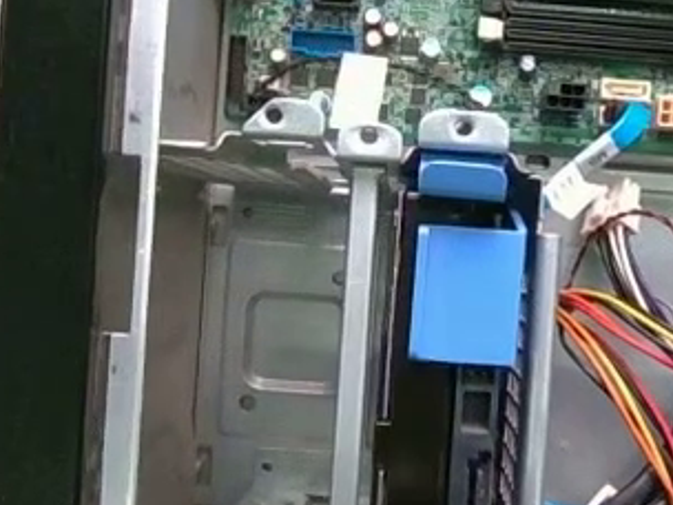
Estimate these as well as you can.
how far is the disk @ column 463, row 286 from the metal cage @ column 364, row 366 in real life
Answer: 2.5 centimeters
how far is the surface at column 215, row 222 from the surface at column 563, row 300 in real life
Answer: 13.2 centimeters
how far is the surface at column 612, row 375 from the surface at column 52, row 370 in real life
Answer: 16.2 centimeters
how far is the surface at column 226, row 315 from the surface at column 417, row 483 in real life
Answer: 16.7 centimeters
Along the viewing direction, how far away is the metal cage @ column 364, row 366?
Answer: 17.3 centimeters
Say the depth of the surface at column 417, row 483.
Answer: 17.4 centimeters
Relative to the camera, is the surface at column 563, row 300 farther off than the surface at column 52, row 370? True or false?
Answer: true
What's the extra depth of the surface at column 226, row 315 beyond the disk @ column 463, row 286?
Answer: 16.2 centimeters
